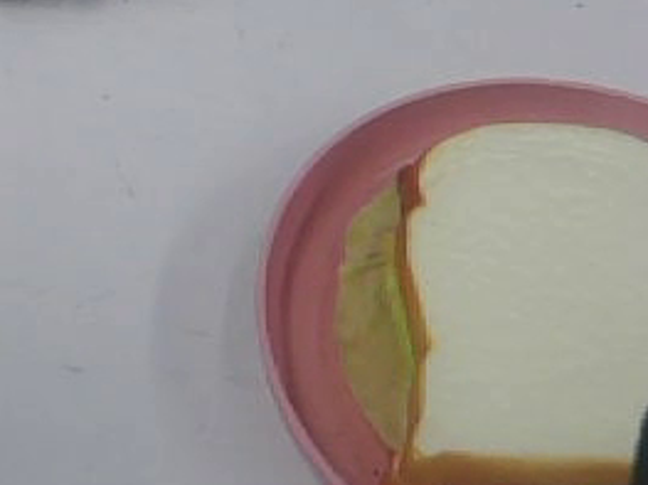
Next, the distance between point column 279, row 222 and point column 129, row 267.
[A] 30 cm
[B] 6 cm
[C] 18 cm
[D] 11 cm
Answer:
B
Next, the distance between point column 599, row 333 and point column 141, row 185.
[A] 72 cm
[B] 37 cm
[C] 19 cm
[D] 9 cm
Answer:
C
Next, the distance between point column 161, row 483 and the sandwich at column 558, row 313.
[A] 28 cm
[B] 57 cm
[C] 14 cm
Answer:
C
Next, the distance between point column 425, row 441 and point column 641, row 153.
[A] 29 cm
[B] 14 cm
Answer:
B
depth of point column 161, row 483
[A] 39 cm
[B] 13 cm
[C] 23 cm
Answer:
A
